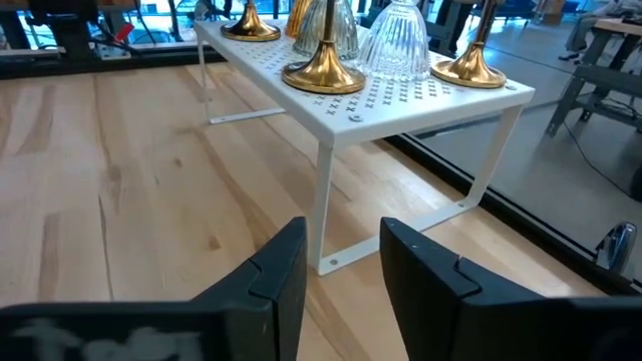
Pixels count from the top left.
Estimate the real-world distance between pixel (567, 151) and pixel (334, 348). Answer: about 273.2 centimetres
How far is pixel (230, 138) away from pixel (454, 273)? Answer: about 41.4 centimetres
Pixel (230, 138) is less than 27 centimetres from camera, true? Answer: no
